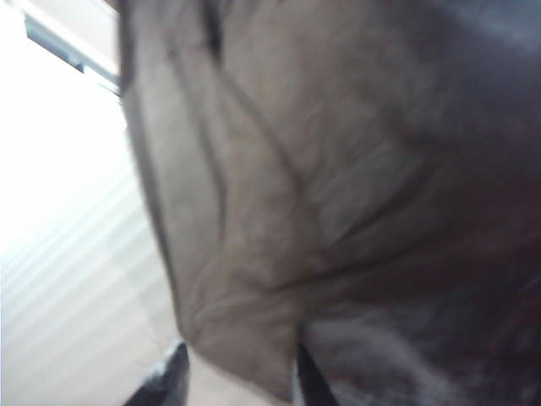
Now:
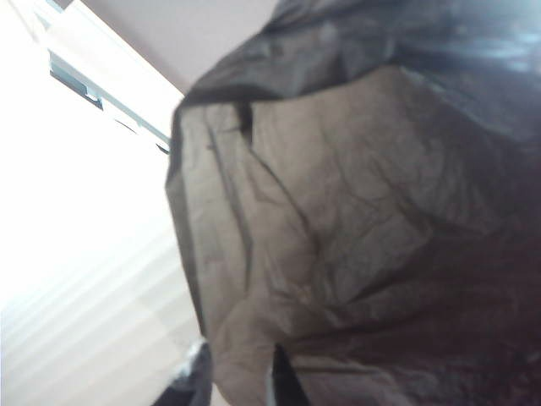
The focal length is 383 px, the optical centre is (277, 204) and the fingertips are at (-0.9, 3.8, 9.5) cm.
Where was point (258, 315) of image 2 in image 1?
[234, 267]
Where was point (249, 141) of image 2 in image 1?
[220, 62]
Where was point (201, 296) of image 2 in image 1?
[170, 247]
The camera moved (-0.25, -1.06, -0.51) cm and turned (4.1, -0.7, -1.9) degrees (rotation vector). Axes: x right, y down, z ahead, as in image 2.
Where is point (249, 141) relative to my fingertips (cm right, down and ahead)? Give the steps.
In image 1: (220, 62)
Lens distortion: small
Without the rotation = (220, 62) rotated by (-4.1, 0.7, 1.9) degrees = (230, 91)
Parallax in y = 91 - 141 = -50 px
Pixels from centre = 91 - 204 = -113 px
Depth = (focal length × move down - pixels from centre × move ahead) / parallax = (383 × (-1.06) - (-113) × (-0.51)) / (-50) = (-405.98 - 57.63) / (-50) = -463.61 / (-50) = 9.3 cm
Right of the camera = (x - centre x) × depth / focal length = (249 - 277) × 9.3 / 383 = -0.7 cm
Down from the camera = (y - centre y) × depth / focal length = (141 - 204) × 9.3 / 383 = -1.5 cm
Offset = (right, down, depth) - fingertips = (-0.7, -1.5, 9.3) - (-0.9, 3.8, 9.5) = (0.2, -5.3, -0.2) cm
Between the fingers? no
